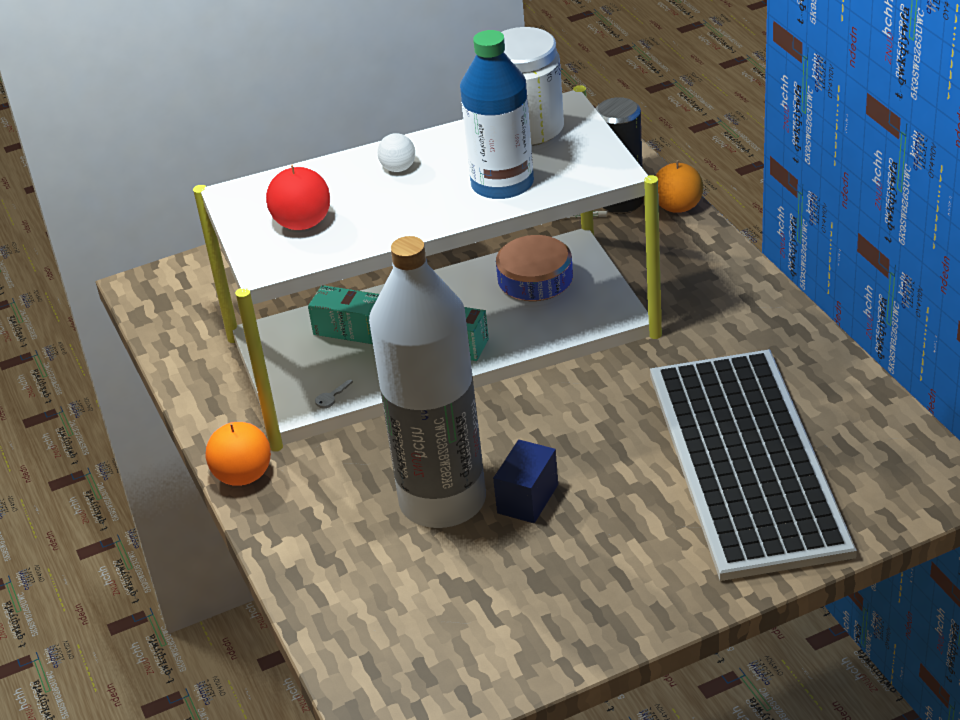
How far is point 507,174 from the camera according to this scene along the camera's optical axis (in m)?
1.783

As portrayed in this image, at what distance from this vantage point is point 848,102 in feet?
7.278

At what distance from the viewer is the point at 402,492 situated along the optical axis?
173.2 cm

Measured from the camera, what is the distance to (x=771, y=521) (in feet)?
5.524

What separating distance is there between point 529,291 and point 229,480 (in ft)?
1.324

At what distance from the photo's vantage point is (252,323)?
173.6 cm

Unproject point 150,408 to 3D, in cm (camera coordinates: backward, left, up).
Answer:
(-260.1, 48.3, -7.1)

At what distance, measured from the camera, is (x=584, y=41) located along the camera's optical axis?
13.790ft

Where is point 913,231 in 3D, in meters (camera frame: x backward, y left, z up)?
(-2.181, -0.532, 0.158)

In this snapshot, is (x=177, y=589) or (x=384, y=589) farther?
(x=177, y=589)

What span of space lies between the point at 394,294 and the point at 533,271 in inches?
15.56

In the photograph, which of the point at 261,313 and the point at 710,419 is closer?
the point at 710,419

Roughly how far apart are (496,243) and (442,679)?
0.656 m

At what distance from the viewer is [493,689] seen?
62.16 inches

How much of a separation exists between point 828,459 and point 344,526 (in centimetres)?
48.5

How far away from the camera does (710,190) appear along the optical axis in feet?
12.120

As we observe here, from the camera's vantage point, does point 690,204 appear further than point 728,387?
Yes
